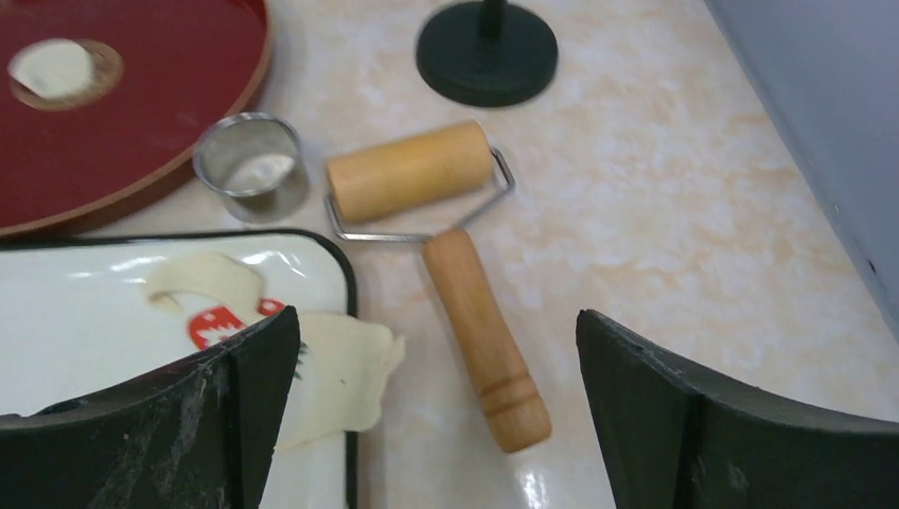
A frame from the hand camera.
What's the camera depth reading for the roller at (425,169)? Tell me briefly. The depth of the roller at (425,169) is 26 centimeters.
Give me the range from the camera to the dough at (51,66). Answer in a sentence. The image puts the dough at (51,66) at a depth of 33 centimeters.
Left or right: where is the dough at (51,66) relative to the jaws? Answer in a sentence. Compared with the jaws, the dough at (51,66) is off to the left.
